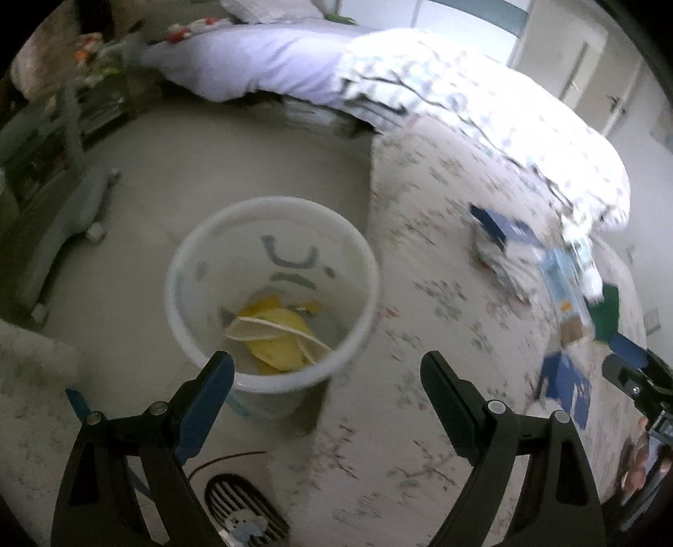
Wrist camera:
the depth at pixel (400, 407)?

The depth is 0.152m.

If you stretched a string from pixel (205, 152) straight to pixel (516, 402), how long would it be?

Close to 0.952m.

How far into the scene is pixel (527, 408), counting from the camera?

The camera is 0.161m from pixel (527, 408).

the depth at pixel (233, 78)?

Looks like 0.599m.

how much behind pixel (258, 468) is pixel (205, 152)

The gap is 0.357m.

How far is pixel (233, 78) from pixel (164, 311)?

My estimate is 0.740m.

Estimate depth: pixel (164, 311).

It's roughly 0.456m from the lens.

